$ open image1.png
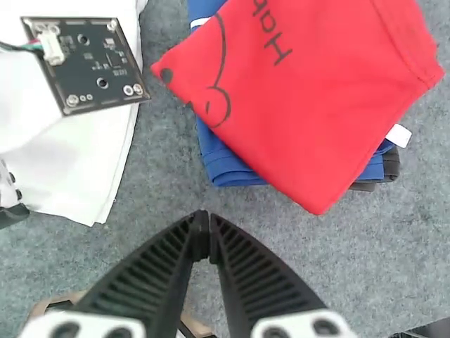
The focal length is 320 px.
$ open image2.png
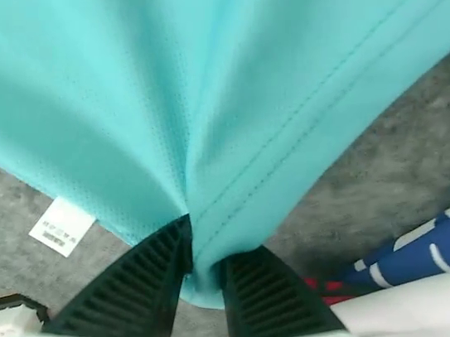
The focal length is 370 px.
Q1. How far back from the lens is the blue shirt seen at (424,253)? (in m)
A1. 0.142 m.

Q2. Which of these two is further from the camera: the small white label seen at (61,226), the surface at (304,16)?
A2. The small white label seen at (61,226).

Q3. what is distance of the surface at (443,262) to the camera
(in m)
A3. 0.137 m.

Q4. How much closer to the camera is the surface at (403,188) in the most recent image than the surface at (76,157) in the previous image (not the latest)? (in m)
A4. 0.074 m.

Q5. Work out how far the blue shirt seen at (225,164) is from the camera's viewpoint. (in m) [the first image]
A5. 0.208 m.

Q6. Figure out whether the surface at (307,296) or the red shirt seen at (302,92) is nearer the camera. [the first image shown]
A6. The surface at (307,296).

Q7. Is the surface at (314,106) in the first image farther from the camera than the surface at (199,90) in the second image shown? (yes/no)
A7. Yes.

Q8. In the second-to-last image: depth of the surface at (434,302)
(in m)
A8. 0.302 m.

